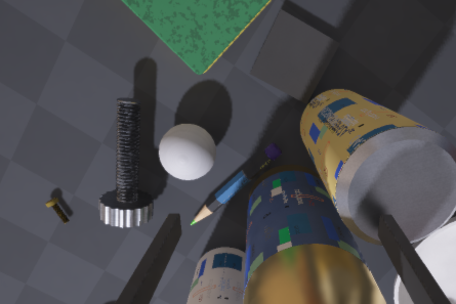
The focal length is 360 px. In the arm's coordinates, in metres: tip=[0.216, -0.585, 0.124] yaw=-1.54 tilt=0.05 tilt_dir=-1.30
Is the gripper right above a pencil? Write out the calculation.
Pencil: pixel (239, 181)
Going straight down, the gripper lands at: (268, 141)
Error right in the image ≈ -0.022 m
Error up in the image ≈ -0.029 m
Image right, in the arm's axes = (cos(yaw), sin(yaw)) = (cos(-1.54), sin(-1.54)) = (0.031, -1.000)
Image up, in the arm's axes = (-sin(yaw), cos(yaw)) = (1.000, 0.031)
Move = error right × image right + error up × image up = -0.022 × (0.031, -1.000) + (-0.029) × (1.000, 0.031) = (-0.030, 0.021) m
Target = tip + move = (0.216, -0.585) + (-0.030, 0.021) = (0.186, -0.564) m
Distance to move = √((-0.030)² + 0.021²) = 0.037 m
Lined up (within 0.02 m)? 0.037 ≥ 0.02, so no
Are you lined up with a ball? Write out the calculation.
Ball: pixel (188, 152)
Going straight down, the gripper lands at: (268, 141)
Error right in the image ≈ -0.054 m
Error up in the image ≈ 0.004 m
Image right, in the arm's axes = (cos(yaw), sin(yaw)) = (cos(-1.54), sin(-1.54)) = (0.031, -1.000)
Image up, in the arm's axes = (-sin(yaw), cos(yaw)) = (1.000, 0.031)
Move = error right × image right + error up × image up = -0.054 × (0.031, -1.000) + 0.004 × (1.000, 0.031) = (0.002, 0.054) m
Target = tip + move = (0.216, -0.585) + (0.002, 0.054) = (0.218, -0.531) m
Distance to move = √(0.002² + 0.054²) = 0.054 m
Lined up (within 0.02 m)? 0.054 ≥ 0.02, so no
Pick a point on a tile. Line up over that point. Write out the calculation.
Tile: pixel (294, 56)
Going straight down, the gripper lands at: (268, 141)
Error right in the image ≈ 0.018 m
Error up in the image ≈ 0.060 m
Image right, in the arm's axes = (cos(yaw), sin(yaw)) = (cos(-1.54), sin(-1.54)) = (0.031, -1.000)
Image up, in the arm's axes = (-sin(yaw), cos(yaw)) = (1.000, 0.031)
Move = error right × image right + error up × image up = 0.018 × (0.031, -1.000) + 0.060 × (1.000, 0.031) = (0.061, -0.016) m
Target = tip + move = (0.216, -0.585) + (0.061, -0.016) = (0.277, -0.601) m
Distance to move = √(0.061² + (-0.016)²) = 0.063 m
Lined up before moving (within 0.02 m)? 0.063 ≥ 0.02, so no
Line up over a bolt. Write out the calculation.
Bolt: pixel (127, 198)
Going straight down, the gripper lands at: (268, 141)
Error right in the image ≈ -0.103 m
Error up in the image ≈ -0.035 m
Image right, in the arm's axes = (cos(yaw), sin(yaw)) = (cos(-1.54), sin(-1.54)) = (0.031, -1.000)
Image up, in the arm's axes = (-sin(yaw), cos(yaw)) = (1.000, 0.031)
Move = error right × image right + error up × image up = -0.103 × (0.031, -1.000) + (-0.035) × (1.000, 0.031) = (-0.038, 0.102) m
Target = tip + move = (0.216, -0.585) + (-0.038, 0.102) = (0.178, -0.483) m
Distance to move = √((-0.038)² + 0.102²) = 0.109 m
Lined up before moving (within 0.02 m)? 0.109 ≥ 0.02, so no
